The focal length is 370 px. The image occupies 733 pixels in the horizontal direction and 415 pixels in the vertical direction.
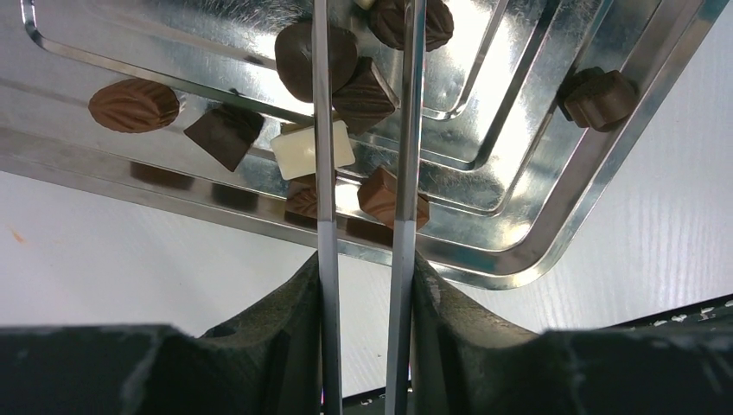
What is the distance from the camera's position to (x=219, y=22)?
16.5 cm

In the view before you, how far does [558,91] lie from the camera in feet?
0.590

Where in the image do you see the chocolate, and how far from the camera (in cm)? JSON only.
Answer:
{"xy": [363, 94], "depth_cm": 16.4}

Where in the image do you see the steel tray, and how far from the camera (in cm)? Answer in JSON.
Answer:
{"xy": [536, 216], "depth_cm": 21.2}

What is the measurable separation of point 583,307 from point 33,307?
14.11 inches

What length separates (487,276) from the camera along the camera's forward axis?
218 mm

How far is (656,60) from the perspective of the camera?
0.168 meters

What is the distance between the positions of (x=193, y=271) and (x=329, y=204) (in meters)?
0.157

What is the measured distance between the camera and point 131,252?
22.1 centimetres

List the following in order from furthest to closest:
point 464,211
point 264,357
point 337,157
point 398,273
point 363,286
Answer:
point 363,286 > point 464,211 > point 337,157 > point 398,273 > point 264,357

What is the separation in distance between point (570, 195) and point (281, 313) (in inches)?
6.86

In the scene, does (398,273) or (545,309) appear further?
(545,309)

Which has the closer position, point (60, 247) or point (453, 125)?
point (453, 125)

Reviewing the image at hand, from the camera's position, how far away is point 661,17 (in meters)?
0.164

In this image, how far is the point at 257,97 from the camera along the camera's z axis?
18.0cm

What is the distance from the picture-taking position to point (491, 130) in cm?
18.9

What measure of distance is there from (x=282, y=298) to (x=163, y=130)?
13.8cm

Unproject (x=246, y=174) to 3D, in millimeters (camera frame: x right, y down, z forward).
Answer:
(-67, -19, 199)

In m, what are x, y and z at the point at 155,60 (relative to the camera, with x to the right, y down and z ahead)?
(-0.100, -0.069, 0.171)
